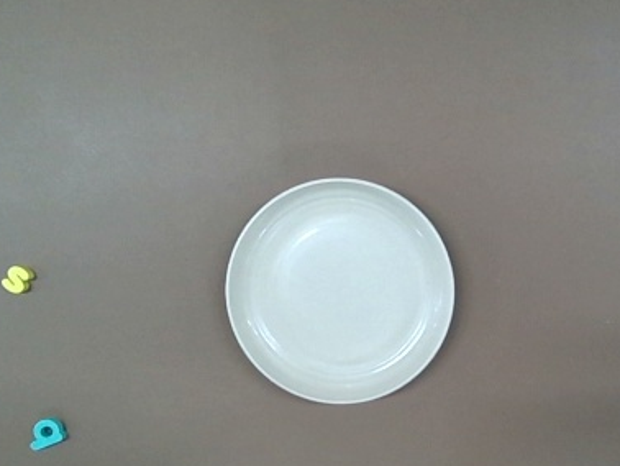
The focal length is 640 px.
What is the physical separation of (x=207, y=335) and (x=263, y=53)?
0.843 feet

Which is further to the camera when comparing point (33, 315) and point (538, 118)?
point (33, 315)

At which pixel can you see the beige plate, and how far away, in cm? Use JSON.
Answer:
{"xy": [338, 291], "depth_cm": 57.1}

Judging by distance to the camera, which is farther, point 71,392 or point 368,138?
point 71,392

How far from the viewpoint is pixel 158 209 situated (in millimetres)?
596

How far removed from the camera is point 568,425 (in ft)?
1.806

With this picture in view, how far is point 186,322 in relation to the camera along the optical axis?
597 millimetres

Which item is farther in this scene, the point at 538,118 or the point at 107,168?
the point at 107,168

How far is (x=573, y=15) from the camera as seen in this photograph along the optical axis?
1.770 ft

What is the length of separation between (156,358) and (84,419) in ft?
0.300

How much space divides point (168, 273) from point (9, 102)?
204 mm

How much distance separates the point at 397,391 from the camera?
1.875 ft

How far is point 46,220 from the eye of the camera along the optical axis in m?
0.610

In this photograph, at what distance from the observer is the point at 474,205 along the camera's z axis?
55.7 centimetres

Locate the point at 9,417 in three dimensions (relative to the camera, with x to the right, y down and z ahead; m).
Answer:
(-0.279, 0.174, 0.624)

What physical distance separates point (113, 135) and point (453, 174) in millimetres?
303

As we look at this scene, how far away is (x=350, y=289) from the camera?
569 millimetres

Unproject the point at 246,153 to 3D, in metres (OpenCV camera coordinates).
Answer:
(-0.054, -0.070, 0.583)
